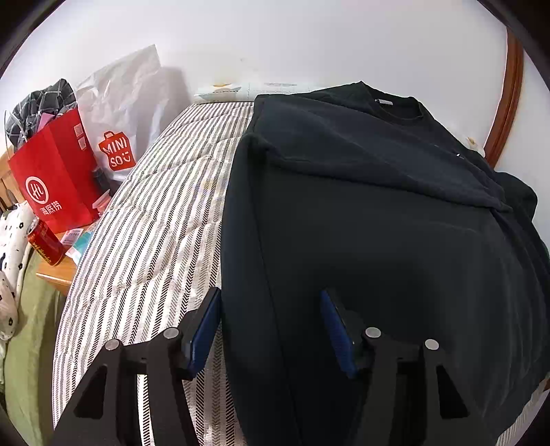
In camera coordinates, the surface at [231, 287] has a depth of 11.3 centimeters.
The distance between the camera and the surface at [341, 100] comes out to 31.8 centimeters.
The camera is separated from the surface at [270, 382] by 8.6 centimeters.
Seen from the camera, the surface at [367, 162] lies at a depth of 19.3 centimeters.
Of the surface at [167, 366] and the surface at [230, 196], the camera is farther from the surface at [230, 196].
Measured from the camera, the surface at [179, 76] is 34.2 centimeters away.
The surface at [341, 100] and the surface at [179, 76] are 35.9 centimeters apart.
